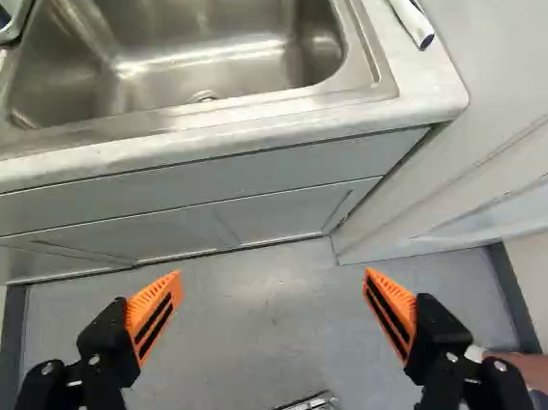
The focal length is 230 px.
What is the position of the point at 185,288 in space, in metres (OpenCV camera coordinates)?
(-0.423, 0.401, 1.063)

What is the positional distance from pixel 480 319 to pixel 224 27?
4.950 feet

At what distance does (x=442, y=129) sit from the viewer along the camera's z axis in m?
0.370

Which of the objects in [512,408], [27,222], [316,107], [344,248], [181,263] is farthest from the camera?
[181,263]

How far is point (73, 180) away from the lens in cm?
33.4

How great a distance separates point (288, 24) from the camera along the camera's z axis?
0.609 meters

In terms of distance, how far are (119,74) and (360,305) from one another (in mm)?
1202

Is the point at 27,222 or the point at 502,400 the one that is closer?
the point at 502,400

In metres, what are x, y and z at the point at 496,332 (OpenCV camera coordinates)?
(1.017, 0.583, 1.002)

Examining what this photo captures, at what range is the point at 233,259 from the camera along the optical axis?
3.640 ft

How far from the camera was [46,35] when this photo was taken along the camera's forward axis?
42.7 centimetres

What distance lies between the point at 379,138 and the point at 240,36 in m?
0.485

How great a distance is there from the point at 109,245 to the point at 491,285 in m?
1.606

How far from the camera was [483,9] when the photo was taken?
11.00 inches

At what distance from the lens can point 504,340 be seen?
0.989m

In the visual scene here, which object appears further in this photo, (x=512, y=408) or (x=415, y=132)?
(x=415, y=132)

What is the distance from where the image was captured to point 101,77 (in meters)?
0.529

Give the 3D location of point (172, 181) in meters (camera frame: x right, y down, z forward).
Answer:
(-0.168, -0.037, 0.383)

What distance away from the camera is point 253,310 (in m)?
1.033

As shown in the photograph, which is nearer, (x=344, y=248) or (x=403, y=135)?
(x=403, y=135)

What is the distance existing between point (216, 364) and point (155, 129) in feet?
3.384

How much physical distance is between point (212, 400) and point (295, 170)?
106.3 cm

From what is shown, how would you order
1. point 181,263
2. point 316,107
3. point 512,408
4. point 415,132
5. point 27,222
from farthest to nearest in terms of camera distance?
point 181,263 > point 27,222 > point 415,132 > point 316,107 > point 512,408
